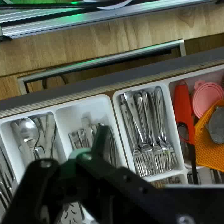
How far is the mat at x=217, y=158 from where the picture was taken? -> 541 millimetres
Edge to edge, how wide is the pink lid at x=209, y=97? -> 82 millimetres
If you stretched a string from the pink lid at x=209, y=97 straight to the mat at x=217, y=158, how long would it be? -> 148 millimetres
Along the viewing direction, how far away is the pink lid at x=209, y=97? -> 540 millimetres
